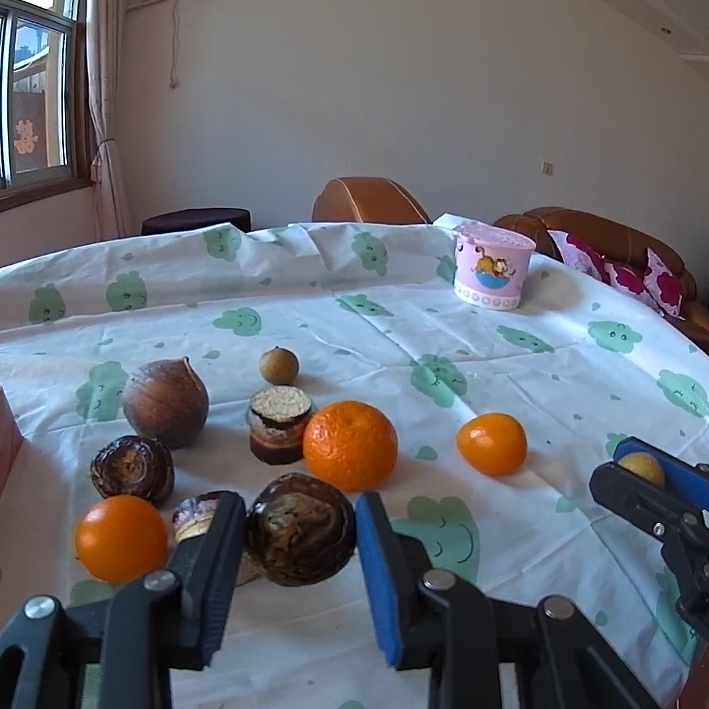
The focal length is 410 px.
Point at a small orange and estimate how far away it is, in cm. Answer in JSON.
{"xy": [349, 439], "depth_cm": 18.1}
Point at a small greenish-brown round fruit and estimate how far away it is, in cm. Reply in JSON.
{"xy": [279, 365], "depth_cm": 26.7}
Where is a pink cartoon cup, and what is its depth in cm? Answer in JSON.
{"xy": [493, 257], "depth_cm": 39.2}
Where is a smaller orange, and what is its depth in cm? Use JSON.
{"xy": [493, 443], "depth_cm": 19.6}
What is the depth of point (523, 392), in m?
0.28
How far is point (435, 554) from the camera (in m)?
0.16
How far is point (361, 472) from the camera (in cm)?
18.0
